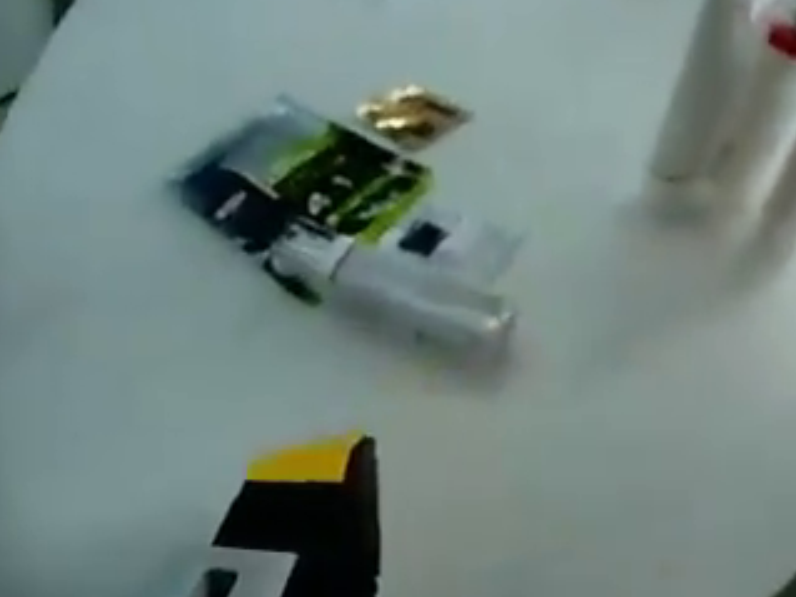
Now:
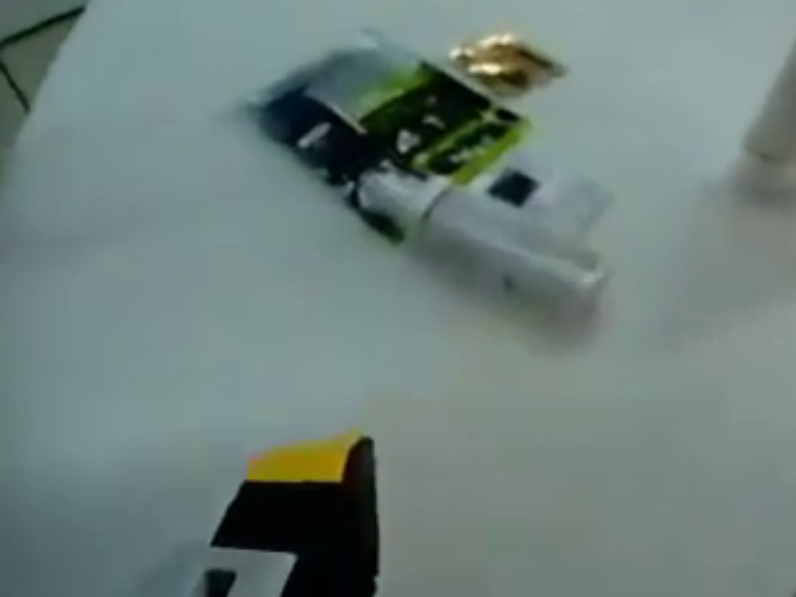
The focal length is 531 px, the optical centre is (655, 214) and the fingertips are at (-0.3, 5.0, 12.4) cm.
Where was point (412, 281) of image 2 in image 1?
[329, 341]
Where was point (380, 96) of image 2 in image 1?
[291, 161]
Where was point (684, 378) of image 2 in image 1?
[608, 411]
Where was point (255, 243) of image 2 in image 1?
[181, 317]
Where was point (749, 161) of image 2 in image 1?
[656, 184]
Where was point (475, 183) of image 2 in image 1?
[385, 238]
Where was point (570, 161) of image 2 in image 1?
[477, 206]
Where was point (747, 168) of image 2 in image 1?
[655, 192]
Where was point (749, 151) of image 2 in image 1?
[654, 174]
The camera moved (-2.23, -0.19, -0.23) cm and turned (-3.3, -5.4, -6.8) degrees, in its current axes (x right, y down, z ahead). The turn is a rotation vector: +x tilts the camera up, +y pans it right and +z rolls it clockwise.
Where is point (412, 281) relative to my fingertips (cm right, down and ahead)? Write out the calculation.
Same point in image 1: (329, 341)
Lens distortion: too large to triangulate
Depth ≈ 21.9 cm
Right of the camera ≈ -10.9 cm
Down from the camera ≈ 3.0 cm
Offset = (right, down, depth) - fingertips = (-10.9, 3.0, 21.9) - (-0.3, 5.0, 12.4) = (-10.6, -2.0, 9.5) cm
Between the fingers? no
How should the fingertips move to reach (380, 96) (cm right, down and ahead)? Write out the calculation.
Same point in image 1: (291, 161)
Lens distortion: too large to triangulate
Depth ≈ 28.7 cm
Right of the camera ≈ -16.8 cm
Down from the camera ≈ -7.2 cm
Offset = (right, down, depth) - fingertips = (-16.8, -7.2, 28.7) - (-0.3, 5.0, 12.4) = (-16.5, -12.2, 16.3) cm
Between the fingers? no
